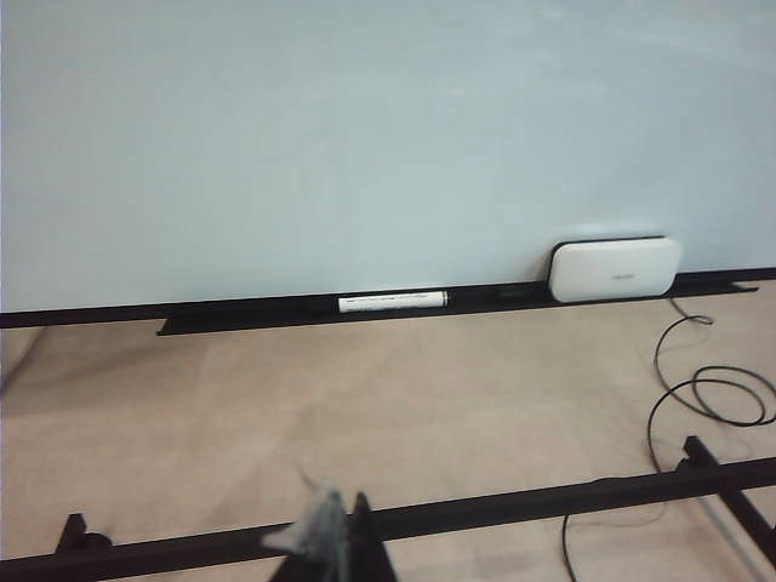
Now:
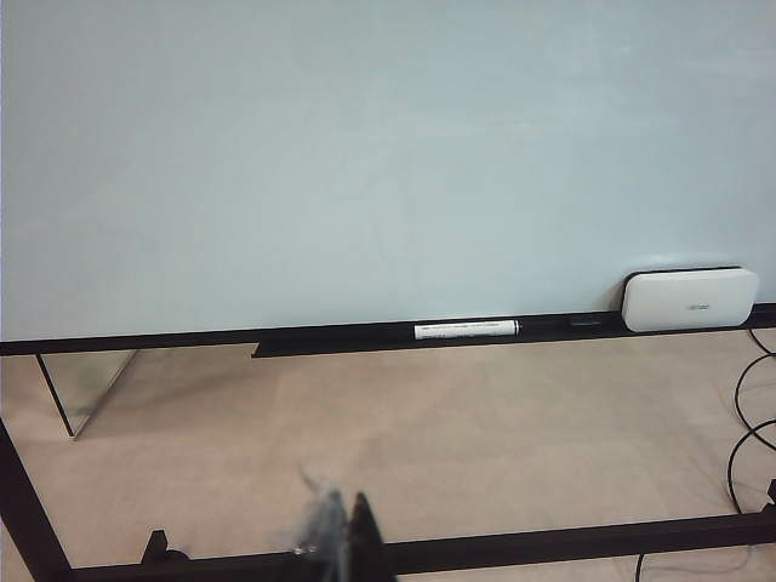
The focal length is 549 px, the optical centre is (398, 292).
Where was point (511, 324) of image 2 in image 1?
[439, 295]
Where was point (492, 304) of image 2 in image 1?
[420, 275]
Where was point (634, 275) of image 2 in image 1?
[561, 245]
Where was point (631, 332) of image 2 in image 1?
[558, 303]
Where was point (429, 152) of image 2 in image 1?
[350, 110]
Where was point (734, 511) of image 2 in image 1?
[653, 467]
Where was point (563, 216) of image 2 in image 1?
[492, 183]
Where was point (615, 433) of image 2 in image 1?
[543, 396]
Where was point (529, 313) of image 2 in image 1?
[457, 284]
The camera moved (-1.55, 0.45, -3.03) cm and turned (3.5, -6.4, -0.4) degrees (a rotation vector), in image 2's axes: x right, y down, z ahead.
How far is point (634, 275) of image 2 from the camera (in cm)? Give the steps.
Match in image 1: (561, 245)
Lens distortion: small
Corrected for the turn = (561, 245) rotated by (-3.5, 6.4, 0.4) degrees = (630, 279)
Disparity in x = 630 - 634 = -4 px, too small to triangulate
Depth by eye ≈ 55.6 cm
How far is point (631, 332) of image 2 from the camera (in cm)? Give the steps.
Match in image 1: (558, 303)
Lens distortion: small
Corrected for the turn = (558, 303) rotated by (-3.5, 6.4, 0.4) degrees = (628, 339)
Disparity in y = 339 - 332 = 7 px, too small to triangulate
Depth by eye ≈ 56.8 cm
